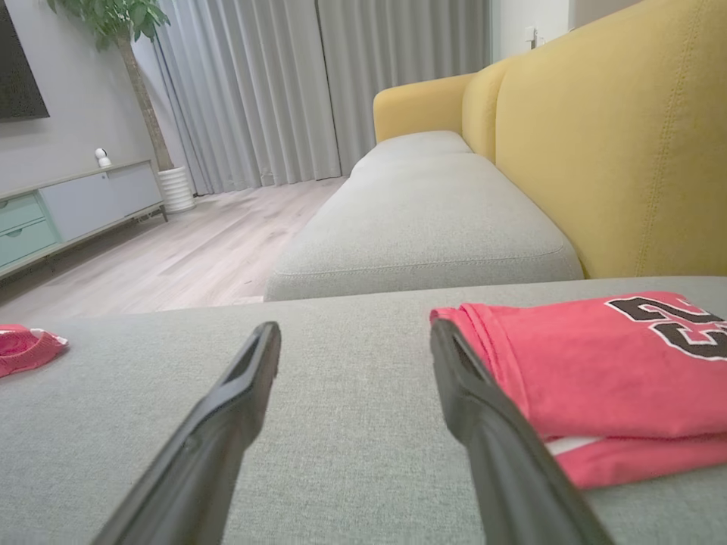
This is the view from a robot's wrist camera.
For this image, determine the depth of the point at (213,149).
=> 3.98 m.
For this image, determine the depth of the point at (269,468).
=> 0.23 m.
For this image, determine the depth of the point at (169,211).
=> 3.41 m.
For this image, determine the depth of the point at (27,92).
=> 2.29 m.
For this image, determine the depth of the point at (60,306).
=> 1.67 m.
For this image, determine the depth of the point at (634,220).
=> 0.53 m.
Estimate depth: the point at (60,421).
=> 0.30 m.
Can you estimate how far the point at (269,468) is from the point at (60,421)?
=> 0.22 m.
